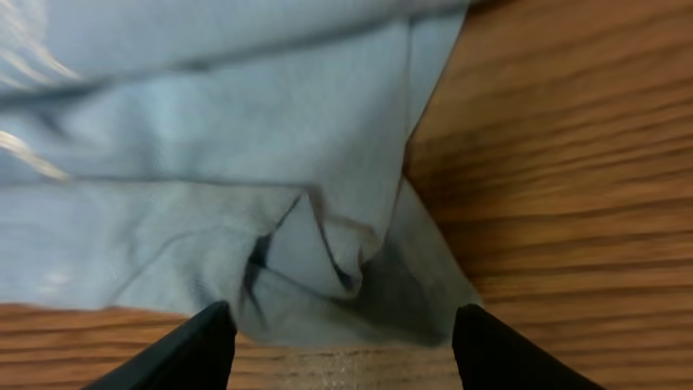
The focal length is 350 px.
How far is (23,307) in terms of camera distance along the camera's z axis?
13.8cm

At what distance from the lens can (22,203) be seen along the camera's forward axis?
133mm

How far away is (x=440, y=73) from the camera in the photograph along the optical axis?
110 millimetres

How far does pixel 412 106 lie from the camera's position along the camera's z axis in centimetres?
11.2

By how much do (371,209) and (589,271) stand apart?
0.073 m

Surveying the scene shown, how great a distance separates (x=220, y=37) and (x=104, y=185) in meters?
0.069

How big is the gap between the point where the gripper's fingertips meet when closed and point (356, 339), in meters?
0.033

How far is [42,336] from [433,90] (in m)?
0.176

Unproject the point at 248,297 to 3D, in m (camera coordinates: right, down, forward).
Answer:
(-0.034, 0.037, 0.125)

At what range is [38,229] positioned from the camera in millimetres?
133

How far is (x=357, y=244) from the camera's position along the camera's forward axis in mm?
118

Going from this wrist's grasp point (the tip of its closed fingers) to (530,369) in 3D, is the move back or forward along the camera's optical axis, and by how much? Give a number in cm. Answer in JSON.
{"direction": "back", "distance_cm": 3.5}

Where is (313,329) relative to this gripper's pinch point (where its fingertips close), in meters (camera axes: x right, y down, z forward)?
(-0.010, 0.013, 0.029)

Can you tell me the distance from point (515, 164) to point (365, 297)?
66 millimetres

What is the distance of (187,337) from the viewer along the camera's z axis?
71 millimetres

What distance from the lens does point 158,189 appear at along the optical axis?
126mm

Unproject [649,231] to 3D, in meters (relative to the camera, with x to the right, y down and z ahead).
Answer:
(0.095, 0.012, 0.108)

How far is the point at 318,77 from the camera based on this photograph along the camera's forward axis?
0.377 ft

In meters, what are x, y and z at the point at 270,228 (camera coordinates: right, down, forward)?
(-0.025, 0.012, 0.121)

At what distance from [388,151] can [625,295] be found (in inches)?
3.50

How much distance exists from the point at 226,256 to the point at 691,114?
0.153 meters

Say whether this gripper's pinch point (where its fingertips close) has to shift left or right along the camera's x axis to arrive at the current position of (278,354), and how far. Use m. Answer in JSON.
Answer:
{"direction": "left", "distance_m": 0.023}
